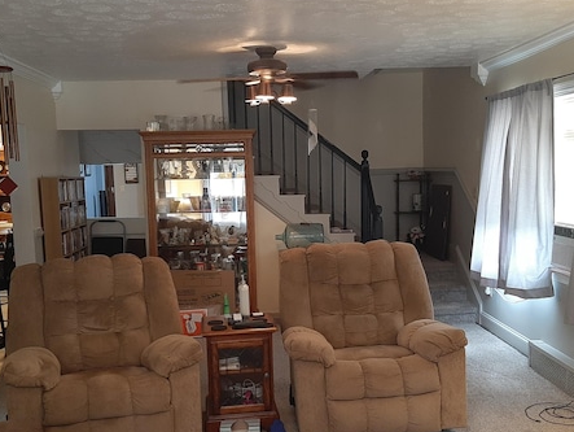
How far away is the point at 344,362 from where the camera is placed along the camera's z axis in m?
3.51

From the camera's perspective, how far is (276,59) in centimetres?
509

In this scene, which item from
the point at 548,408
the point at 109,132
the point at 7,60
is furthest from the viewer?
the point at 109,132

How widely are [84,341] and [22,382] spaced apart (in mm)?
531

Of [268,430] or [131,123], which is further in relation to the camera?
[131,123]

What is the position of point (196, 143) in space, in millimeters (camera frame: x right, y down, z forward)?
(-878, -701, 6144)

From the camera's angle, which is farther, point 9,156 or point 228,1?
point 9,156

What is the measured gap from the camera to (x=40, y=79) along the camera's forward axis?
5763 mm

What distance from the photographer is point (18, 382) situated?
314 centimetres

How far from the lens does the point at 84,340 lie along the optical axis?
3643 millimetres

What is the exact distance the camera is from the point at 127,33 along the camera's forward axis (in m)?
4.12

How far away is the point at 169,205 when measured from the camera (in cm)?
632

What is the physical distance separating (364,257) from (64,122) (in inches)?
146

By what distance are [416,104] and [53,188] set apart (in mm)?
4317

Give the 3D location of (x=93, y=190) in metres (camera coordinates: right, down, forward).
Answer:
(-2.57, -0.34, 8.45)

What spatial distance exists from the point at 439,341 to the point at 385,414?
0.50 m

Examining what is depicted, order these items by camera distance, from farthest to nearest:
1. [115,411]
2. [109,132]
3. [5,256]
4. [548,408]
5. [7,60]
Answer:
[109,132]
[5,256]
[7,60]
[548,408]
[115,411]

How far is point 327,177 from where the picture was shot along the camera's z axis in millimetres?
7627

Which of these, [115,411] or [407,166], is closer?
[115,411]

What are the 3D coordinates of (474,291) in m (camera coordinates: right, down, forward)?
(1.87, 0.75, 6.25)

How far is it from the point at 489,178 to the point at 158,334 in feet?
9.98

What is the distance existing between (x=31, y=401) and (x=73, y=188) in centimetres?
365

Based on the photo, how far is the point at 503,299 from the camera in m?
5.57
